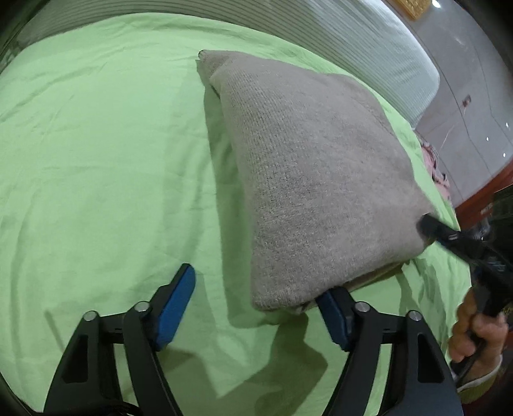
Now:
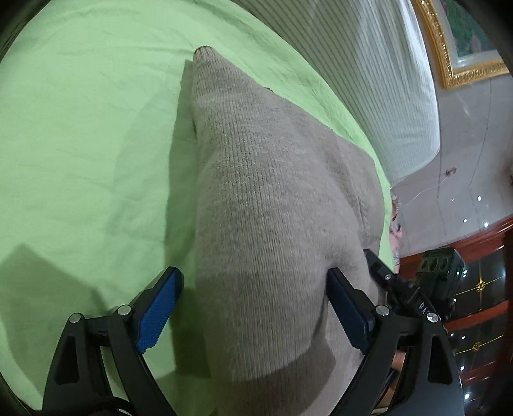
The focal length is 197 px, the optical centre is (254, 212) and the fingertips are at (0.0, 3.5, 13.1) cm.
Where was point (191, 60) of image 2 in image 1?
[199, 59]
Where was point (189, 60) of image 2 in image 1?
[198, 59]
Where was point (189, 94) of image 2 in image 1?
[205, 76]
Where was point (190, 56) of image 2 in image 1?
[197, 57]
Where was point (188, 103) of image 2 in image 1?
[207, 81]
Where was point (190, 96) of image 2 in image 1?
[207, 76]
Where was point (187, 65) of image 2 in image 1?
[197, 62]
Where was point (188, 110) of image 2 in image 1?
[209, 84]
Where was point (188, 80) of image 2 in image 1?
[201, 69]
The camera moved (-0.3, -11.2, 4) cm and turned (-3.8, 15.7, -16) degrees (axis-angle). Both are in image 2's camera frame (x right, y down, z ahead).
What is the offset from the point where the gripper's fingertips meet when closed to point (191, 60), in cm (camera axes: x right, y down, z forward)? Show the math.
Match in image 1: (199, 59)
Lens distortion: too large to triangulate
Depth ~ 14.2 cm
Right of the camera ~ -6.1 cm
Down from the camera ~ -14.9 cm
Offset = (right, down, depth) - fingertips = (-6.1, -14.9, 14.2) - (0.0, 3.5, 13.1) = (-6.1, -18.4, 1.1) cm
Between the fingers? no
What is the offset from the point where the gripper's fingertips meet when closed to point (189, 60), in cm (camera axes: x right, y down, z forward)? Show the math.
Match in image 1: (198, 59)
Lens distortion: too large to triangulate
Depth ~ 14.1 cm
Right of the camera ~ -6.3 cm
Down from the camera ~ -14.7 cm
Offset = (right, down, depth) - fingertips = (-6.3, -14.7, 14.1) - (0.0, 3.5, 13.1) = (-6.3, -18.2, 1.0) cm
Between the fingers? no
